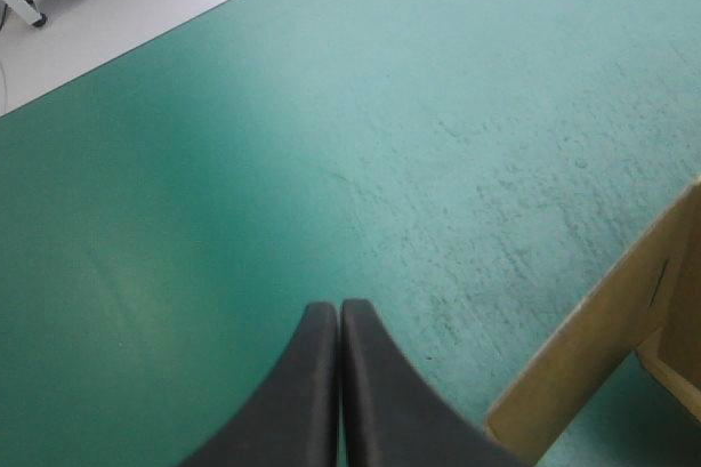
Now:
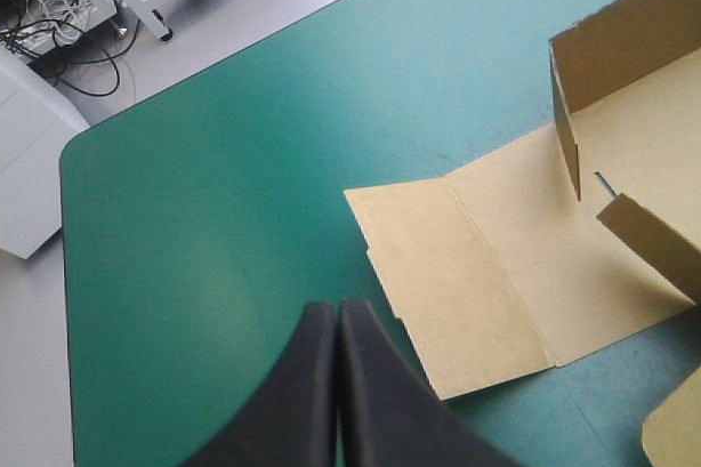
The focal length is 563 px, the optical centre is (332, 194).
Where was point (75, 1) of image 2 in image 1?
out of view
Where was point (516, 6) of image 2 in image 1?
[407, 18]
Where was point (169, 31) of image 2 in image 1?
[42, 16]
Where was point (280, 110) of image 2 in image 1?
[165, 128]
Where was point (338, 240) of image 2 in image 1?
[235, 273]
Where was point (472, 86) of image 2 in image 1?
[366, 102]
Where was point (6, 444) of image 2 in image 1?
out of view
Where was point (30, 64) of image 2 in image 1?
out of view
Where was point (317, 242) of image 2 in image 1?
[213, 277]
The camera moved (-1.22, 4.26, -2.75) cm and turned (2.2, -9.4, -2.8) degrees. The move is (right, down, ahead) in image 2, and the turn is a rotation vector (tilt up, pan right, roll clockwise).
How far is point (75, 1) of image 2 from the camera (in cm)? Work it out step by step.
In image 1: out of view, so can't triangulate
Estimated depth ≈ 192.8 cm
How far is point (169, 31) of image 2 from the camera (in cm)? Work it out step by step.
In image 1: (42, 16)
Lens distortion: small
With the camera's turn undone = (42, 16) rotated by (-2.2, 9.4, 2.8) degrees = (161, 39)
Disparity in x = 161 − 169 = -8 px, too small to triangulate
Estimated depth ≈ 196.1 cm
